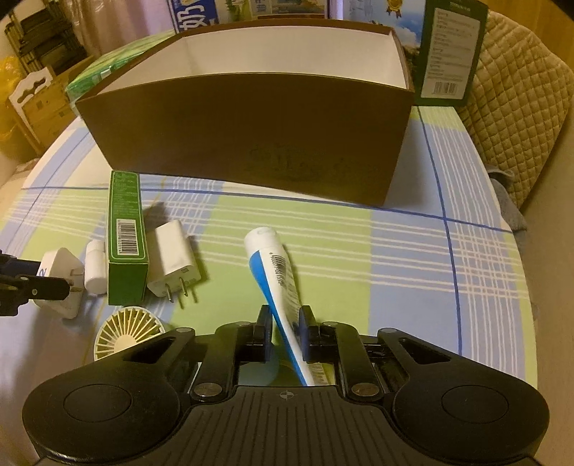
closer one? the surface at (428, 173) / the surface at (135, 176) surface at (135, 176)
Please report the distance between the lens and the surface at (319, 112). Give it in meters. 0.170
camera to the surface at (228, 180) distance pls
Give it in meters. 0.264
